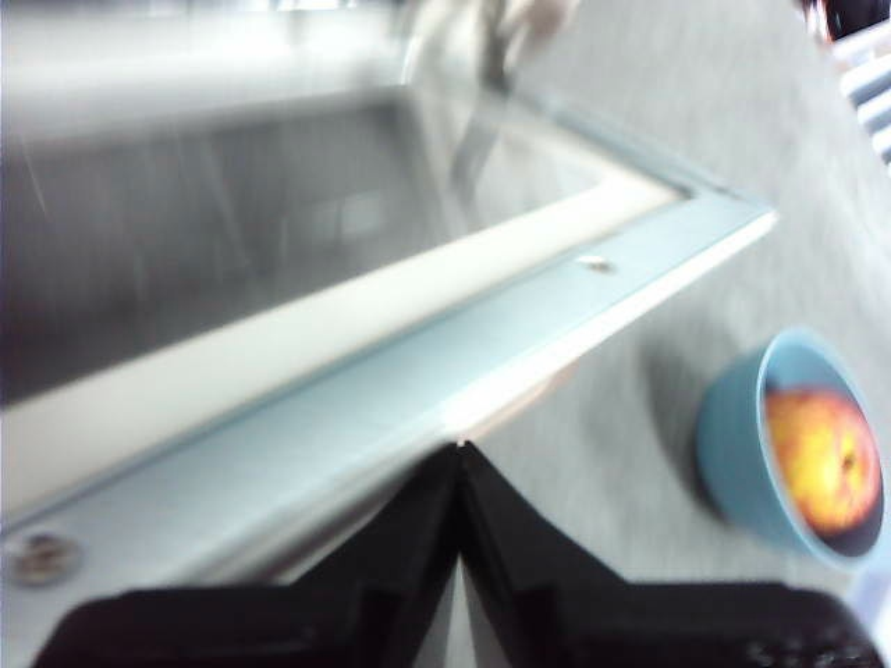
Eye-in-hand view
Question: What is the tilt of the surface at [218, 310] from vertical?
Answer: 90°

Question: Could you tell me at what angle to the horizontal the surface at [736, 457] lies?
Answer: 78°

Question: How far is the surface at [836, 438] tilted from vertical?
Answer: 76°

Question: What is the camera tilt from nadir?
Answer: 36°

